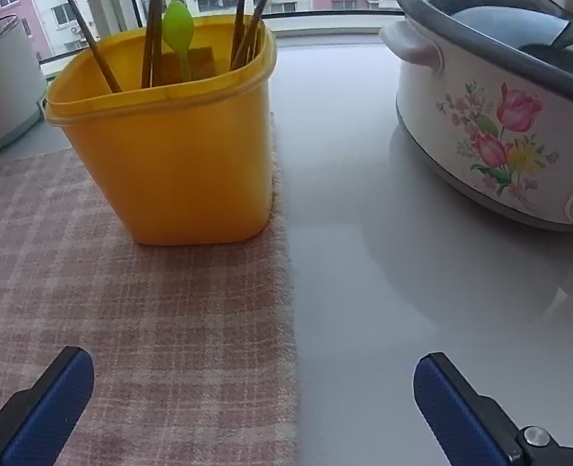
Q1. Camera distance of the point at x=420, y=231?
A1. 0.295 meters

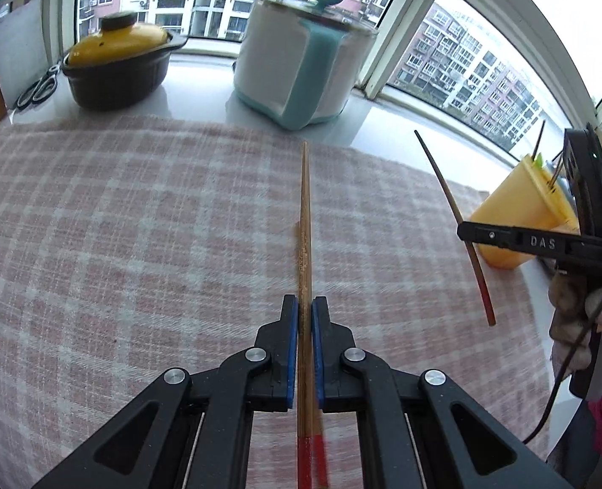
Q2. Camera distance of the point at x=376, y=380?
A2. 0.067 meters

